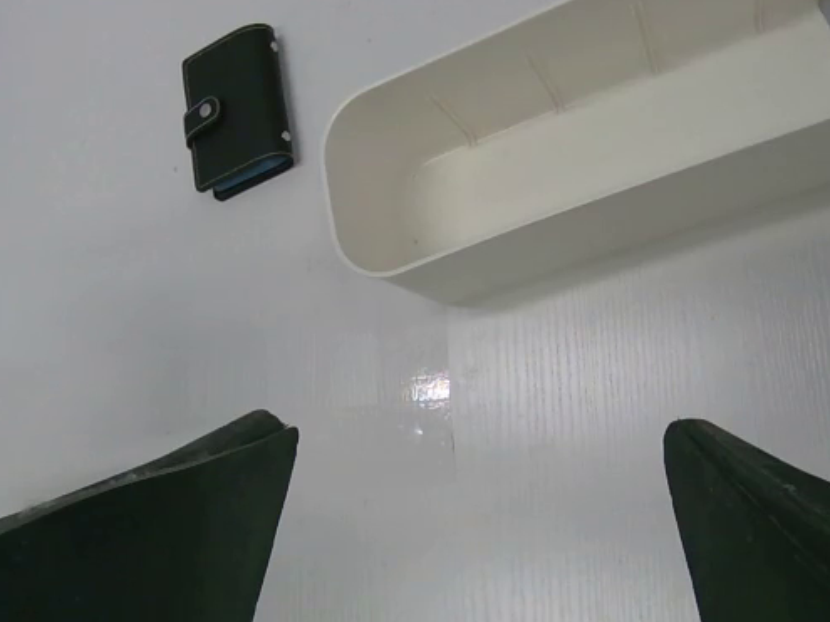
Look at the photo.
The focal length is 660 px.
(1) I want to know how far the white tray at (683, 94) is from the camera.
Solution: 0.352 m
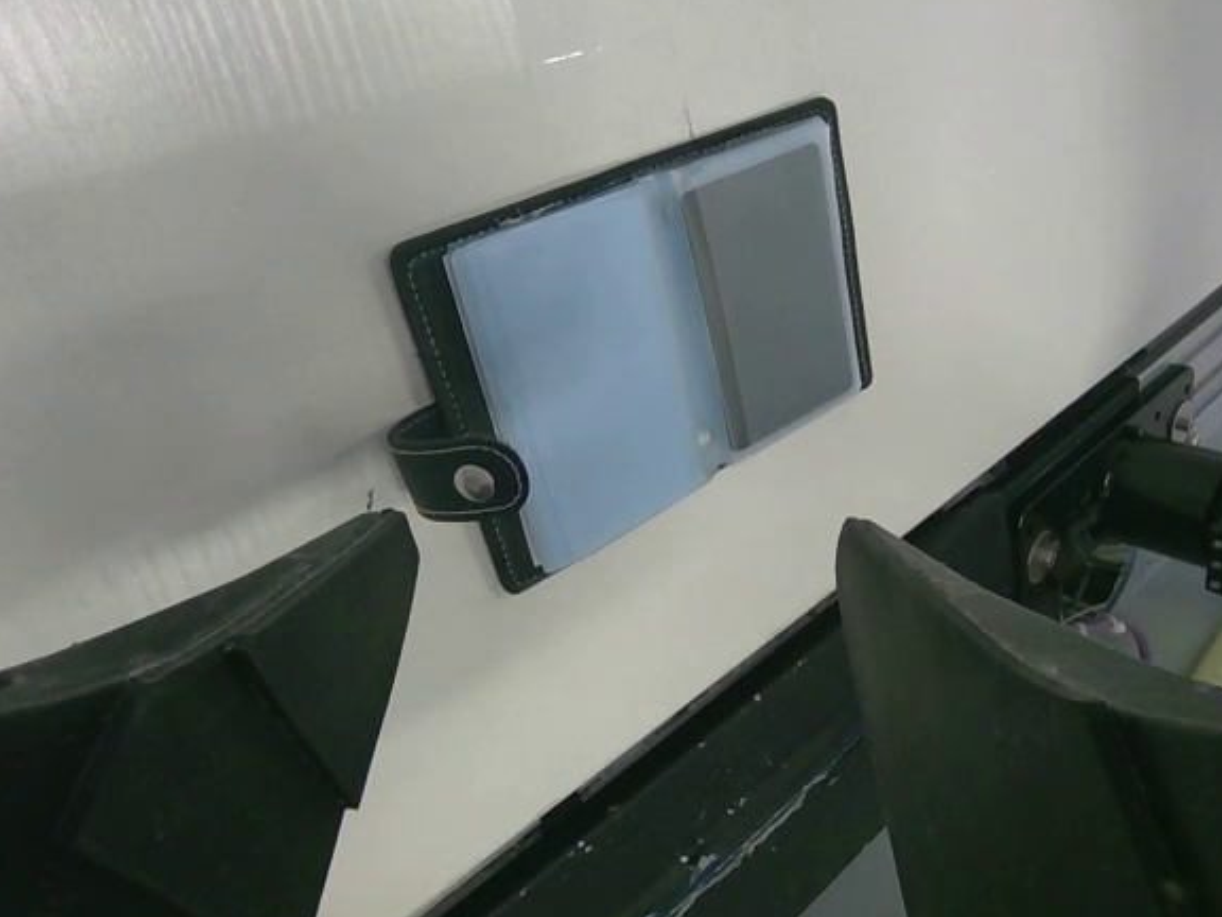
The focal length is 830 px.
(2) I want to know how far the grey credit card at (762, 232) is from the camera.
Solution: 0.255 m
